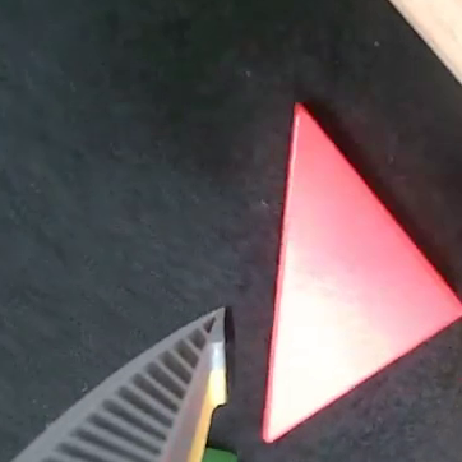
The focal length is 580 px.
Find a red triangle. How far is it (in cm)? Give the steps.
Pixel: (363, 296)
Opposite edges: (278, 272), (449, 289)
Size in the image = √((449 - 278)² + (289 - 272)²) = 172 px
Actual size ≈ 4.4 cm
Depth = focal length · actual size / size in the image = 580 · 4.4 / 172 = 14.8 cm
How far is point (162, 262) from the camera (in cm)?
15.1
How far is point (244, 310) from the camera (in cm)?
15.6
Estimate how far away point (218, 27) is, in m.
0.128
